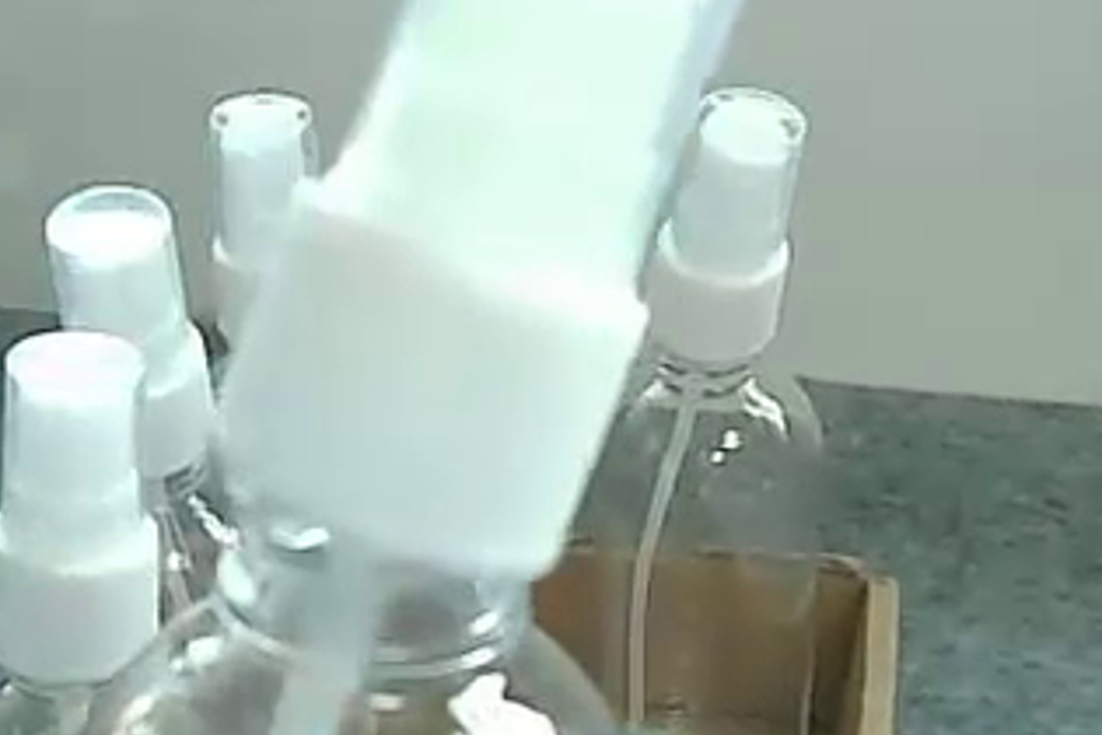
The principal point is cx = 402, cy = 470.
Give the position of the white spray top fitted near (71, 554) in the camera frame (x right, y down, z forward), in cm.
-4.1, 1.0, 19.6
